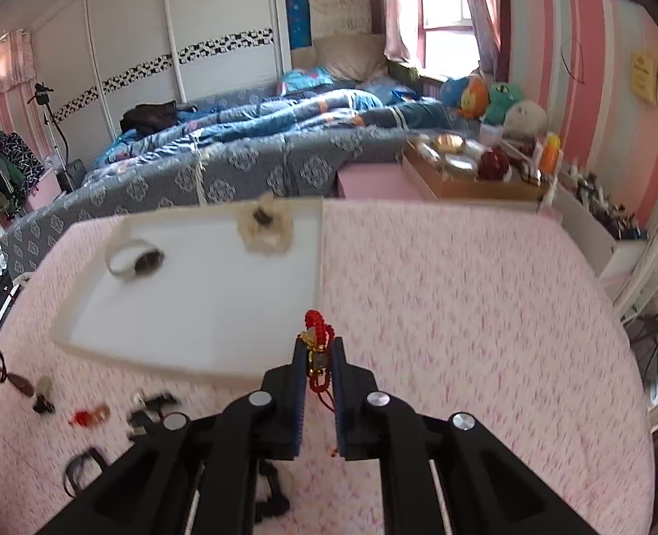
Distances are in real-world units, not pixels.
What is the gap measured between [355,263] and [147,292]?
255 millimetres

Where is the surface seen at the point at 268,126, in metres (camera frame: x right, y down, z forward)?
(-0.273, -0.658, 1.161)

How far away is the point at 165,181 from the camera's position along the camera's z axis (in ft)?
2.206

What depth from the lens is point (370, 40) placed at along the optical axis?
1801 millimetres

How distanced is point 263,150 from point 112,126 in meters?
2.782

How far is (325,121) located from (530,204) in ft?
3.101

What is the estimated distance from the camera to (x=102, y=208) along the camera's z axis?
2.209 ft

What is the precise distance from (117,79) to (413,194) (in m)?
3.108

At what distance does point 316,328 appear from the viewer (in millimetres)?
122

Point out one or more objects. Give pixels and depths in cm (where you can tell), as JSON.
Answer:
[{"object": "gold charm", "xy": [316, 338], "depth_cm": 11.6}, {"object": "black band", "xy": [83, 468]}, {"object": "bed", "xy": [249, 156], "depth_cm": 68.1}]

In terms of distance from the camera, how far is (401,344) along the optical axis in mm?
241

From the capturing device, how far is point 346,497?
0.486 ft

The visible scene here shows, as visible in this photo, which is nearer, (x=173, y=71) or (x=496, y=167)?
(x=496, y=167)

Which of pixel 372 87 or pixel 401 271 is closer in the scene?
pixel 401 271

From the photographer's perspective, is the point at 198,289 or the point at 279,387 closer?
the point at 279,387

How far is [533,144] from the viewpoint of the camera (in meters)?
0.669

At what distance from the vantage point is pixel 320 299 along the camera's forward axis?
27.9 centimetres

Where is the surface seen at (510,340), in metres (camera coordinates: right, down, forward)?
(0.183, 0.072, 0.232)
